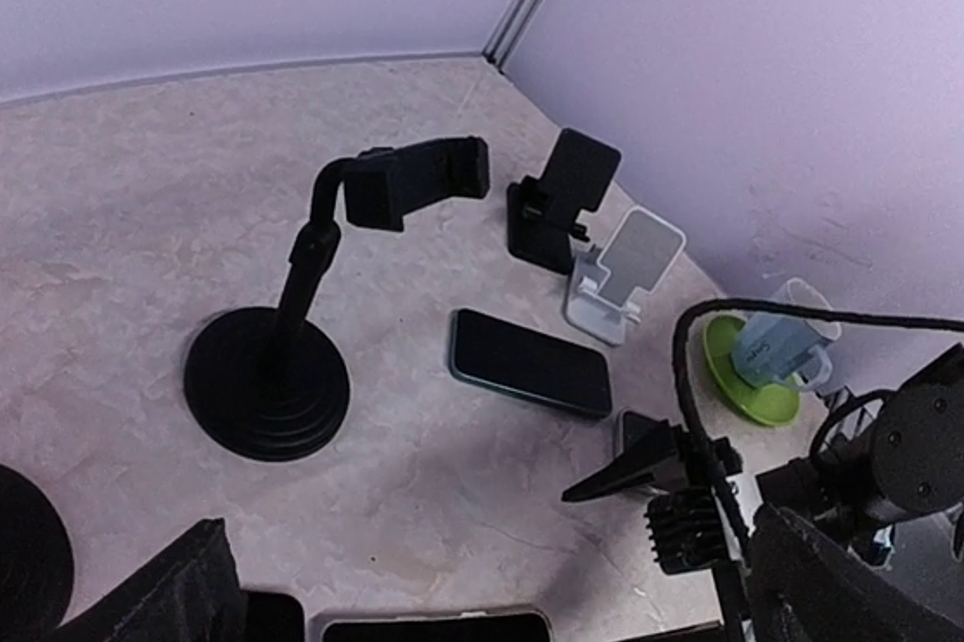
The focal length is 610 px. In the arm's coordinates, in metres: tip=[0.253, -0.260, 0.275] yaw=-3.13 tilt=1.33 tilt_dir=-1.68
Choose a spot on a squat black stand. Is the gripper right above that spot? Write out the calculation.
Squat black stand: at (267, 381)
Going straight down, the gripper lands: below the picture
Gap right in the picture ≈ -0.036 m
Gap up in the picture ≈ 0.185 m
Picture right, in the arm's axes = (cos(yaw), sin(yaw)) = (cos(-3.13), sin(-3.13)) = (-1.000, -0.012)
Picture up, in the arm's axes = (-sin(yaw), cos(yaw)) = (0.012, -1.000)
Move = gap right · picture right + gap up · picture up = -0.036 · (-1.000, -0.012) + 0.185 · (0.012, -1.000) = (0.038, -0.185) m
New position = tip + move = (0.253, -0.260) + (0.038, -0.185) = (0.291, -0.445) m
Distance to move = √(0.038² + (-0.185)²) = 0.189 m
Lined up (within 0.02 m)? 0.189 ≥ 0.02, so no
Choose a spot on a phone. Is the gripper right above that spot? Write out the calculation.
Phone: at (497, 355)
Going straight down, the gripper lands: below the picture
Gap right in the picture ≈ 0.135 m
Gap up in the picture ≈ 0.275 m
Picture right, in the arm's axes = (cos(yaw), sin(yaw)) = (cos(-3.13), sin(-3.13)) = (-1.000, -0.012)
Picture up, in the arm's axes = (-sin(yaw), cos(yaw)) = (0.012, -1.000)
Move = gap right · picture right + gap up · picture up = 0.135 · (-1.000, -0.012) + 0.275 · (0.012, -1.000) = (-0.132, -0.277) m
New position = tip + move = (0.253, -0.260) + (-0.132, -0.277) = (0.121, -0.537) m
Distance to move = √((-0.132)² + (-0.277)²) = 0.307 m
Lined up (within 0.02 m)? 0.307 ≥ 0.02, so no
